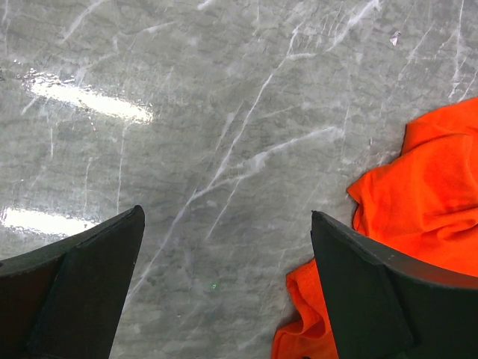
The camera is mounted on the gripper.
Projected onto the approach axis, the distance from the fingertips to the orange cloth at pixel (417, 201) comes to 82 millimetres.
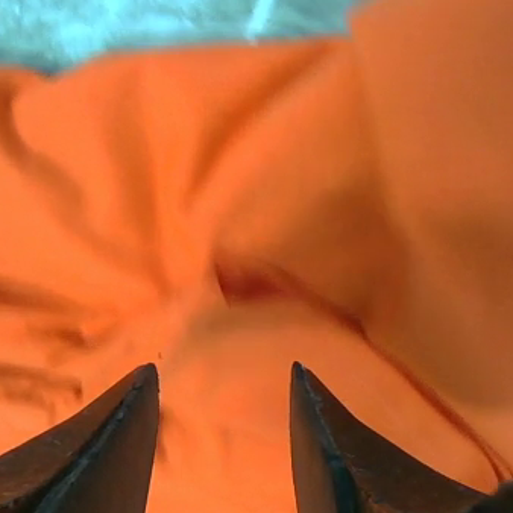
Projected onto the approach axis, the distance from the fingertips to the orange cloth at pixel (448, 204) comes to 40 millimetres.
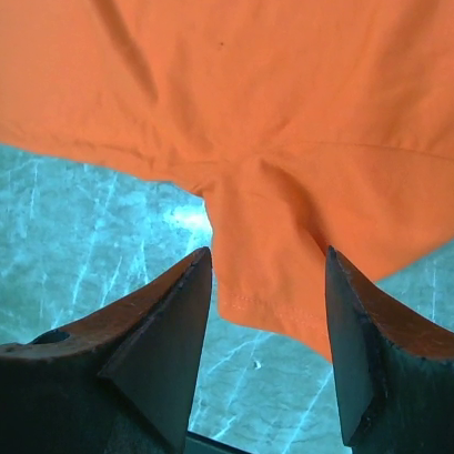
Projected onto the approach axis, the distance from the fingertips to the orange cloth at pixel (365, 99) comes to 121 millimetres.
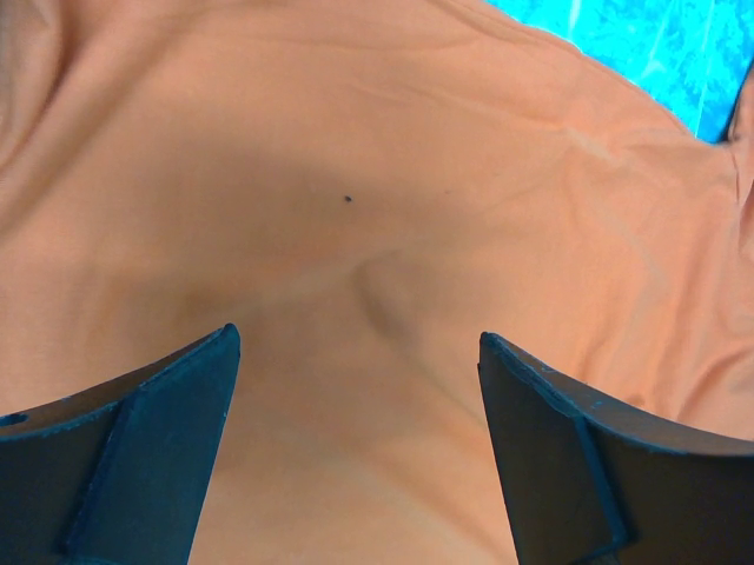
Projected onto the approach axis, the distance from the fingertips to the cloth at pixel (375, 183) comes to 72 millimetres.
